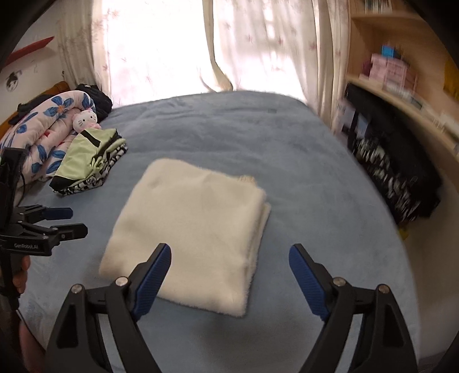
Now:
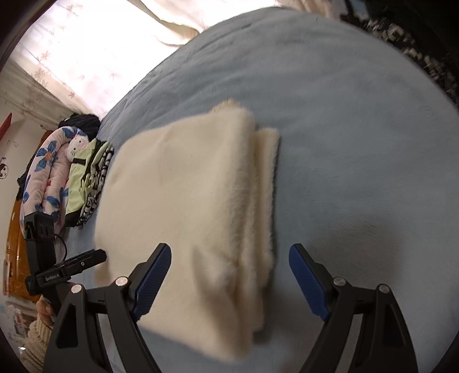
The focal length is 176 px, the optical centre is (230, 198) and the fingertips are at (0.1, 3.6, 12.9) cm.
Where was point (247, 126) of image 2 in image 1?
[262, 202]
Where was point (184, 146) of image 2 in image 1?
[220, 193]
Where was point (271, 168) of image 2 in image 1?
[263, 226]
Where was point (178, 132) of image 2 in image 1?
[213, 180]
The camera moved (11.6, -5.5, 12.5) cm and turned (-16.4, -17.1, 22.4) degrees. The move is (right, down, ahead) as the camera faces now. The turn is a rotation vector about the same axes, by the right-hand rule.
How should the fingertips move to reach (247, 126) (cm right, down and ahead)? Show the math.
Same point in image 1: (262, 202)
Lens distortion: small
With the camera's turn undone = (262, 202) rotated by (16.4, 17.1, -22.4) degrees = (311, 123)
Shift in x = 311 - 247 = 64 px
Pixels from centre = 311 - 230 = 81 px
Depth = (focal length * move right - pixels from centre * move ahead) / shift = (176 * 11.6 - 81 * 12.5) / 64 = (2041.6 - 1012.5) / 64 = 1029.1 / 64 = 16.1 cm
Right of the camera ~ 1.6 cm
Down from the camera ~ -6.9 cm
Offset = (right, down, depth) - fingertips = (1.6, -6.9, 16.1) - (0.1, 3.6, 12.9) = (1.5, -10.5, 3.2) cm
Between the fingers? no
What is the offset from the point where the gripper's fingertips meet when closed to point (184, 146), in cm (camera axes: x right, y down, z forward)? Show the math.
Same point in image 1: (220, 193)
Lens distortion: small
With the camera's turn undone = (220, 193) rotated by (16.4, 17.1, -22.4) degrees = (261, 135)
Shift in x = 261 - 184 = 77 px
Pixels from centre = 261 - 230 = 31 px
Depth = (focal length * move right - pixels from centre * move ahead) / shift = (176 * 11.6 - 31 * 12.5) / 77 = (2041.6 - 387.5) / 77 = 1654.1 / 77 = 21.5 cm
Right of the camera ~ -5.9 cm
Down from the camera ~ -6.7 cm
Offset = (right, down, depth) - fingertips = (-5.9, -6.7, 21.5) - (0.1, 3.6, 12.9) = (-6.0, -10.3, 8.6) cm
Between the fingers? no
